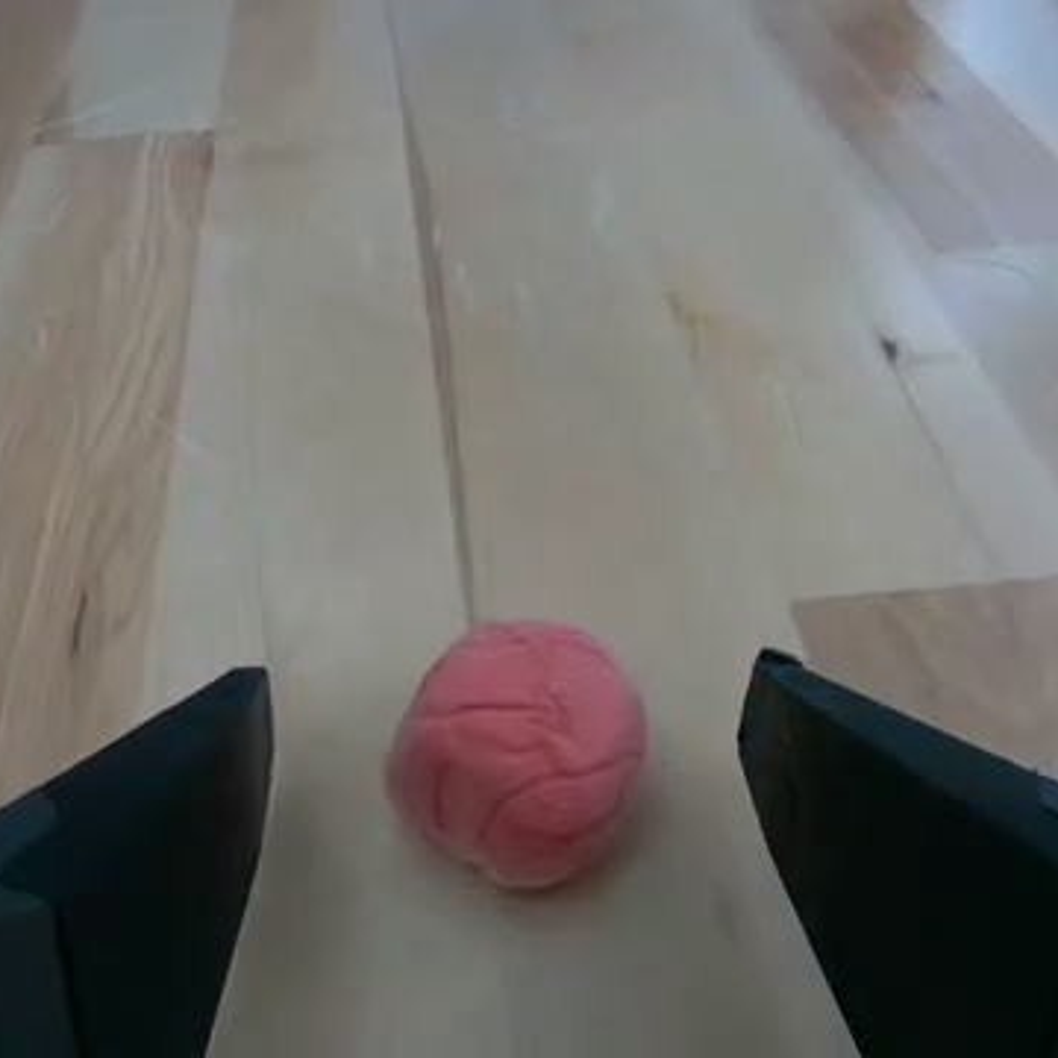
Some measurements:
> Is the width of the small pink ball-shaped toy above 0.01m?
yes
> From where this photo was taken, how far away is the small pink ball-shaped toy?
0.10m
